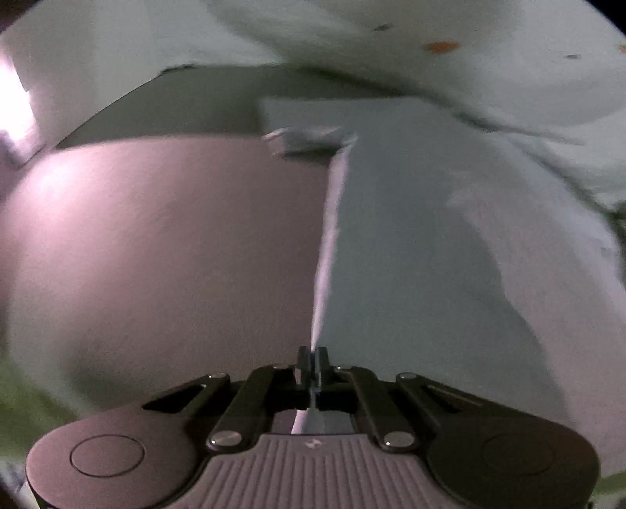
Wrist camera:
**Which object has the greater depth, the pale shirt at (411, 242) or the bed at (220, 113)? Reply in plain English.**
Checking the pale shirt at (411, 242) against the bed at (220, 113), the farther from the camera turns out to be the bed.

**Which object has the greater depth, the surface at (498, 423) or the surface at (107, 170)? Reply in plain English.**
Checking the surface at (498, 423) against the surface at (107, 170), the farther from the camera turns out to be the surface at (107, 170).

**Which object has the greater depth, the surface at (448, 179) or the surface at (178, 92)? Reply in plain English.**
Checking the surface at (448, 179) against the surface at (178, 92), the farther from the camera turns out to be the surface at (178, 92).

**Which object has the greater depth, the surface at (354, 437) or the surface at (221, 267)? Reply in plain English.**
Checking the surface at (354, 437) against the surface at (221, 267), the farther from the camera turns out to be the surface at (221, 267).

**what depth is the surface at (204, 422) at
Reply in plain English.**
Measured from the camera, the surface at (204, 422) is 65 mm away.

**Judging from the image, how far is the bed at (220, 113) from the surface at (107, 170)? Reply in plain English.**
As the crow flies, the bed at (220, 113) to the surface at (107, 170) is 190 mm.

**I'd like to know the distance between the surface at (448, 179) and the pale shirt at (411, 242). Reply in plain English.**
Straight-line distance, the surface at (448, 179) to the pale shirt at (411, 242): 155 mm.

